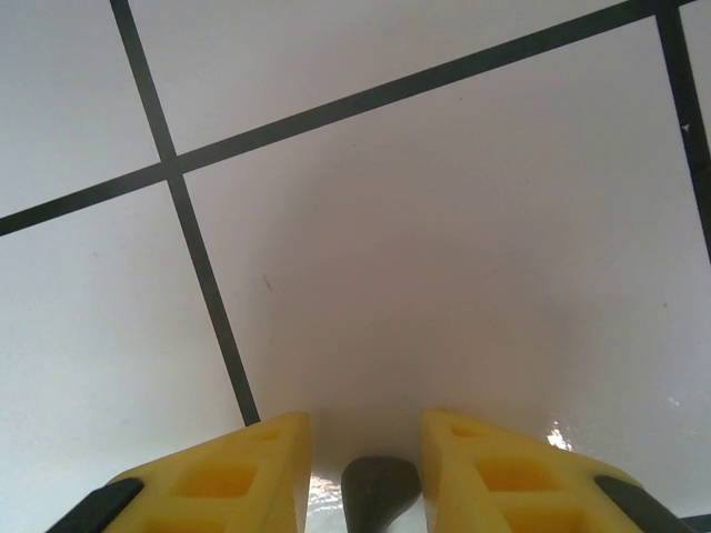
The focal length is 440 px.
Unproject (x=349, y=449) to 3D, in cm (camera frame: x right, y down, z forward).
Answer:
(-0.1, 3.9, 9.7)

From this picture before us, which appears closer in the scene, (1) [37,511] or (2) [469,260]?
(2) [469,260]

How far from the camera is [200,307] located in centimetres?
9.8

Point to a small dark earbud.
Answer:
(380, 491)

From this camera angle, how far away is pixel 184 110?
3.64 inches

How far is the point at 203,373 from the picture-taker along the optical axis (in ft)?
0.33

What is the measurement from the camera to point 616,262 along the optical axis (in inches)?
3.32

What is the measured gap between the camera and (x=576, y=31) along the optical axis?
8.0 cm

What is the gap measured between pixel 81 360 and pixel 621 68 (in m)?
0.13

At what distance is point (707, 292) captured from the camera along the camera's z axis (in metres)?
0.08

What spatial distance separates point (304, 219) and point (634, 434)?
80 millimetres

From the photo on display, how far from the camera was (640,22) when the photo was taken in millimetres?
79

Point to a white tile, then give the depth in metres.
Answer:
[444, 244], 0.088 metres

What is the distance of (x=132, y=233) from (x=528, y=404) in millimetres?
93

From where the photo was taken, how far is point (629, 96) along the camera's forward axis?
80 mm

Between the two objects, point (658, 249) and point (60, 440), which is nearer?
point (658, 249)

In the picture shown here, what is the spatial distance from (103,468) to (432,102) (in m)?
0.11

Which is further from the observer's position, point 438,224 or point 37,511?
point 37,511

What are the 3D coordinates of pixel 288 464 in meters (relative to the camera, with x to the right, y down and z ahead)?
(-0.011, 0.031, 0.070)
